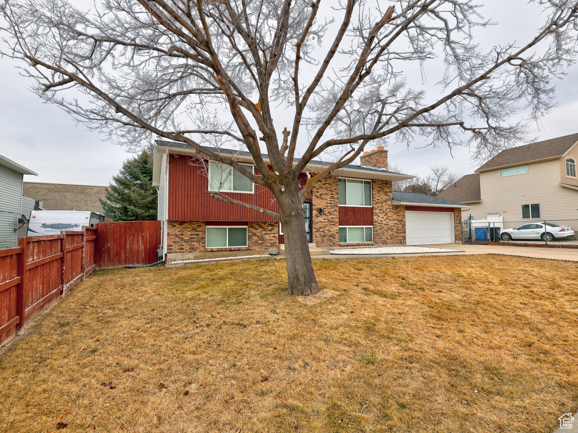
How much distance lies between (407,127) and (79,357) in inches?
306

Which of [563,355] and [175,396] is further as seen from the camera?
[563,355]

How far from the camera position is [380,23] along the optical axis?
501cm

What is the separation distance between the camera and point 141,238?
11255 mm

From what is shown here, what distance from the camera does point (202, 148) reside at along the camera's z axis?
18.1 feet

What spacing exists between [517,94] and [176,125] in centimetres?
788

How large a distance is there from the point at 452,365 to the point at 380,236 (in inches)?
495

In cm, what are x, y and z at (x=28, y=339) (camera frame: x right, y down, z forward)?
(-370, 174, 365)

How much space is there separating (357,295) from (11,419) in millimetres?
5106

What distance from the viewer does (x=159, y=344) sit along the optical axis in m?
3.56

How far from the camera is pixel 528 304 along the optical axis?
502 cm

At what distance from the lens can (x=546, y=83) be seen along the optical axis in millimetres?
5637

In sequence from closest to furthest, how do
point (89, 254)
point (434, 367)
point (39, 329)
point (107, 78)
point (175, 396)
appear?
point (175, 396) < point (434, 367) < point (39, 329) < point (107, 78) < point (89, 254)

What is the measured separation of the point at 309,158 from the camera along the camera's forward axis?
562cm

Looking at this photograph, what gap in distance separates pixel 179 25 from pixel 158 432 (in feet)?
23.8

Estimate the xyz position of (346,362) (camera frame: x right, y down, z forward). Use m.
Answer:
(0.70, 1.77, 3.12)

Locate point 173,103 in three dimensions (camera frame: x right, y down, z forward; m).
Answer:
(-3.05, -3.00, 6.81)

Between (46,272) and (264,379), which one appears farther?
(46,272)

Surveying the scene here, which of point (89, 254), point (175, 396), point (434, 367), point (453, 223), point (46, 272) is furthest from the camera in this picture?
point (453, 223)

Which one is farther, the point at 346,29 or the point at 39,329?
the point at 346,29

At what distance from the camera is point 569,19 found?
4.88 m

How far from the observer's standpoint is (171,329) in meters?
4.06

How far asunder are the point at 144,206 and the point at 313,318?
64.4 feet
